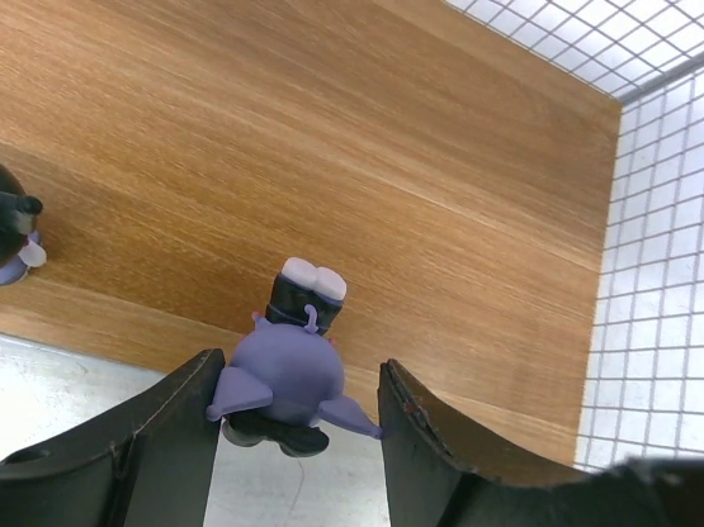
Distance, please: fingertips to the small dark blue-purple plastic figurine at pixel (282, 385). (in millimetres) 15
